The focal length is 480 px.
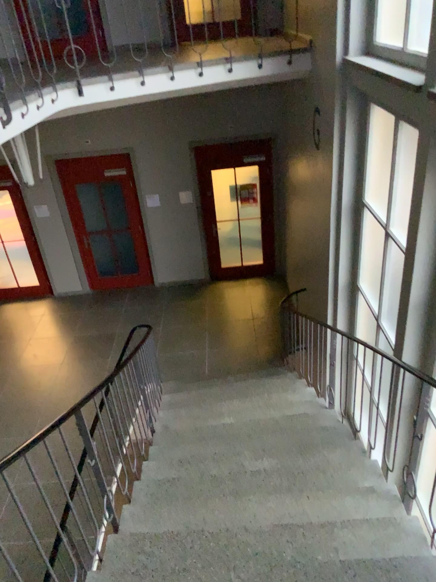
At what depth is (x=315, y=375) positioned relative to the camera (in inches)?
189

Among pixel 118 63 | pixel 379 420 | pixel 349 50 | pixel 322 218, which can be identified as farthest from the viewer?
pixel 322 218

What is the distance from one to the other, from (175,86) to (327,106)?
1.45m

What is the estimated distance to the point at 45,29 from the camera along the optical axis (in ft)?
12.5

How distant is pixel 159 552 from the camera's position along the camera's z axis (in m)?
2.38

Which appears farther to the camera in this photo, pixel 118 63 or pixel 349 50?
pixel 118 63

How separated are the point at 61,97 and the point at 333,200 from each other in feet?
8.44

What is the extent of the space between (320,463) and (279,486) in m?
0.42

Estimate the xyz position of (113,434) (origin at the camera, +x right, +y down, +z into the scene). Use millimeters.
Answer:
(-639, 922, 2969)

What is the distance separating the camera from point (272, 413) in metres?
4.34

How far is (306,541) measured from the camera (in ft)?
7.82

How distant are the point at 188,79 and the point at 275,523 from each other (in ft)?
12.6

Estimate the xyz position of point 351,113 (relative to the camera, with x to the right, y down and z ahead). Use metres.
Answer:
(1.12, -1.42, 3.98)

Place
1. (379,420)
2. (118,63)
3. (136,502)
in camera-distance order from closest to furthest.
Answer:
1. (136,502)
2. (379,420)
3. (118,63)

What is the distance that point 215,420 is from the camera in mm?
4312

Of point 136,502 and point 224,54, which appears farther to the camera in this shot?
point 224,54

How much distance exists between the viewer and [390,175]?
3479 mm

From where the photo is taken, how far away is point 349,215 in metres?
4.38

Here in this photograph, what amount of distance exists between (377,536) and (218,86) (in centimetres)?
398

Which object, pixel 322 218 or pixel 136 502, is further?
pixel 322 218

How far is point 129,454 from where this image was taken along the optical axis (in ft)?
9.96

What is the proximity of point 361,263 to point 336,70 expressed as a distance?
1656 millimetres

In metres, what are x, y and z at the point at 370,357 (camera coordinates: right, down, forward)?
(1.07, 0.50, 3.34)
